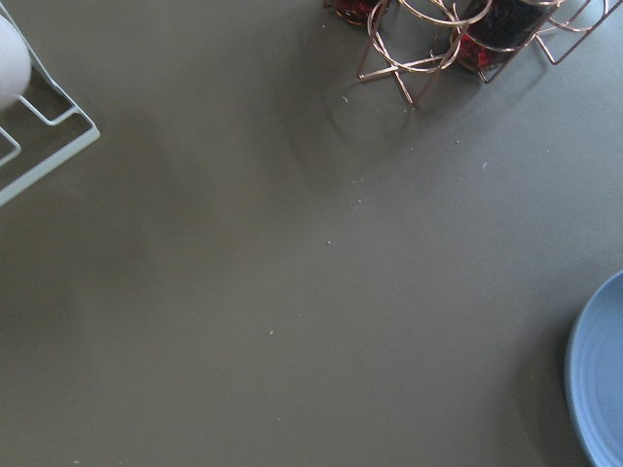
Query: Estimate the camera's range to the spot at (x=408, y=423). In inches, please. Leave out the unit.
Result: 14
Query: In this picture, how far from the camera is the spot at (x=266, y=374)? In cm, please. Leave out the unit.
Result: 35
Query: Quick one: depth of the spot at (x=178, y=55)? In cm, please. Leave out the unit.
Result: 42
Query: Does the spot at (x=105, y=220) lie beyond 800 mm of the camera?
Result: No
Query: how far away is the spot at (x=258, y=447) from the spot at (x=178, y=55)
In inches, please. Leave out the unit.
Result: 14
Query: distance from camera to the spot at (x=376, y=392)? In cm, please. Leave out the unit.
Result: 36
